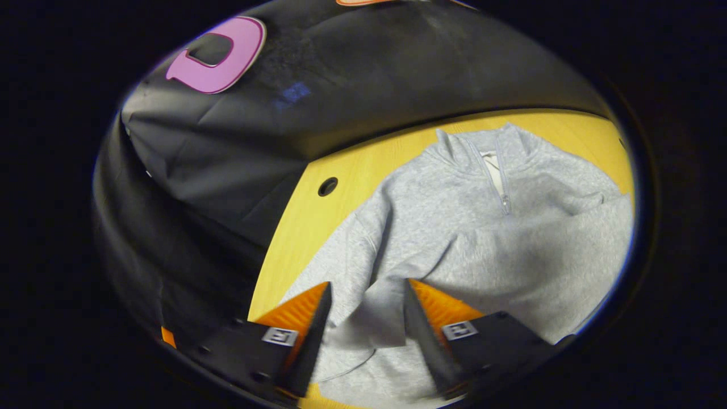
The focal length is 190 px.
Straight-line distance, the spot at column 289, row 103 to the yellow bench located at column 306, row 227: 29.6 cm.
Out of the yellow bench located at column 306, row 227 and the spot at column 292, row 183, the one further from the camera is the spot at column 292, row 183.
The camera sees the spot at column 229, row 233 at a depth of 56.9 cm.
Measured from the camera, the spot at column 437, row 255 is 18.4 cm away.
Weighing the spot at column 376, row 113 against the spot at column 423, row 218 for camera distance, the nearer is the spot at column 423, row 218.
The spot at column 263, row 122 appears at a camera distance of 30.8 cm.
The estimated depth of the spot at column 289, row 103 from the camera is 28.4 cm.
